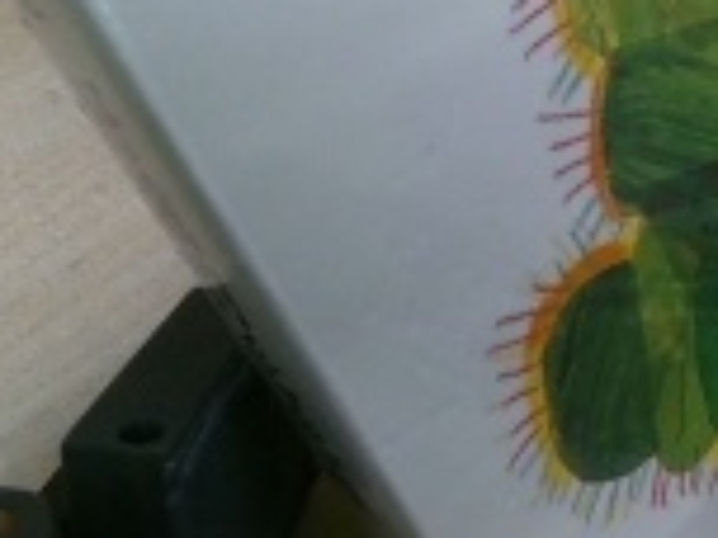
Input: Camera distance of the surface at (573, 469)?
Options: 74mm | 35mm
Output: 74mm
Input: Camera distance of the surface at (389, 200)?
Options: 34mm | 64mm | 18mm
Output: 64mm
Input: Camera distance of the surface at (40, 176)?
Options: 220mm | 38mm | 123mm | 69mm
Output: 123mm
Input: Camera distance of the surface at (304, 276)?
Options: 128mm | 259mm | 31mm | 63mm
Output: 63mm
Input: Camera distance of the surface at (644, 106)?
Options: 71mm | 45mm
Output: 71mm
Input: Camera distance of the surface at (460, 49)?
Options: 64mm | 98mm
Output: 64mm
